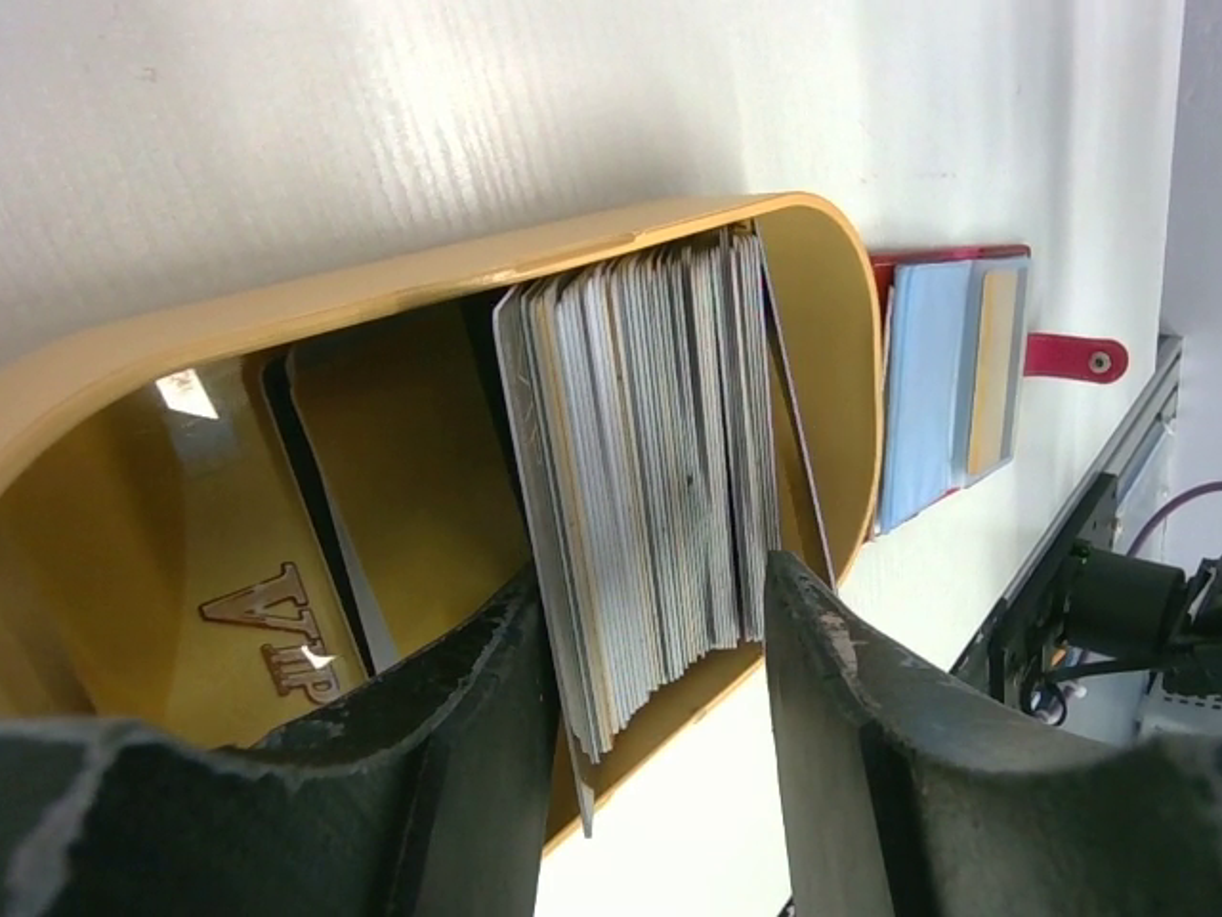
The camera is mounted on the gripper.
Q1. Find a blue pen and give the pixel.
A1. I can't find the blue pen in this picture.

Q2. From where this photo was taken, how far away is the oval tan tray at [100, 383]? I need it in m.
A2. 0.084 meters, roughly.

Q3. How long is the credit cards at [653, 461] physically? I need it in m.
A3. Approximately 0.078 meters.

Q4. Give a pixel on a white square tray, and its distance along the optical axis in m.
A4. No white square tray in view, so I can't say.

